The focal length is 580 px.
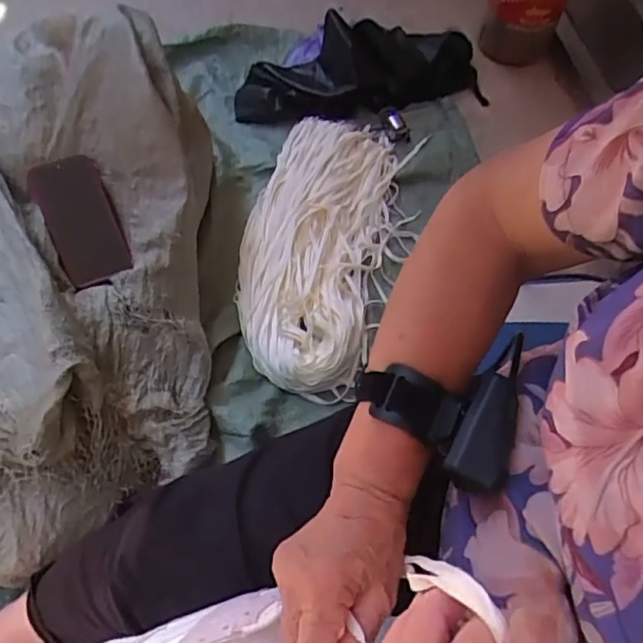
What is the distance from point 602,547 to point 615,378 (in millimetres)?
73

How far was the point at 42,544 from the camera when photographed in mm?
639

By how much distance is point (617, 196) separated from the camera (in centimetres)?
27.3

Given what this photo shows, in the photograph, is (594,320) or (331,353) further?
(331,353)

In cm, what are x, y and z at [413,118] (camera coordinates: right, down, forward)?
(18.3, -40.5, 115.1)

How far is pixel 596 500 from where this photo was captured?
9.85 inches

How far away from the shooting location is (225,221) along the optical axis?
1.004 m

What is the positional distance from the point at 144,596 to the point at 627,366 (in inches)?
14.12

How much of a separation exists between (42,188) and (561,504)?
2.284ft

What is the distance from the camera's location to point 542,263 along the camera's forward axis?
0.355m

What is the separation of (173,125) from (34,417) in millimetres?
447

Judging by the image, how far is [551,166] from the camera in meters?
0.302

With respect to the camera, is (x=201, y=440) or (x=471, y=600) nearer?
(x=471, y=600)

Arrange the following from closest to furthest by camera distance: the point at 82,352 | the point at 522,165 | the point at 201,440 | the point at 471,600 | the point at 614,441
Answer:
the point at 471,600 < the point at 614,441 < the point at 522,165 < the point at 82,352 < the point at 201,440

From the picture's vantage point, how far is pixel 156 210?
767 mm

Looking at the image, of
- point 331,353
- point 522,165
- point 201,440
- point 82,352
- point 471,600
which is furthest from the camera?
point 331,353

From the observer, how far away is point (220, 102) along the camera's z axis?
3.804 feet

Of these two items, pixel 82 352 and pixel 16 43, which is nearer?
pixel 82 352

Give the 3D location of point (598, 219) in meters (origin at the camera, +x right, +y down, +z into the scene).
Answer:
(0.137, -0.050, 0.284)

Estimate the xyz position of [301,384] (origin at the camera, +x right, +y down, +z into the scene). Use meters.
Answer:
(-0.028, 0.091, 0.827)

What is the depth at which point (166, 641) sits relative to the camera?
14.91 inches

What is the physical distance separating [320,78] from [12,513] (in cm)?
94.9

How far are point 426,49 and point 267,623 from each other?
112.7 centimetres
